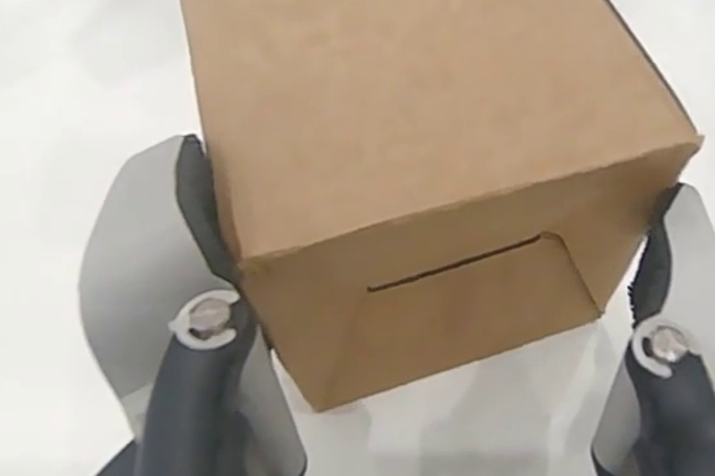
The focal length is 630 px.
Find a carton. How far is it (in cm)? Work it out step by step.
Pixel: (403, 76)
Endpoints: (216, 197), (647, 53)
Span in pixels = sqrt((647 - 216)^2 + (197 - 53)^2) = 454 px
Real span: about 8.1 cm
Distance = focal length * real span / span in pixels = 630 * 8.1 / 454 = 11.2 cm
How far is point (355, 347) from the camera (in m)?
0.131
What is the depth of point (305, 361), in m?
0.130
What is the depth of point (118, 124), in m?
0.212
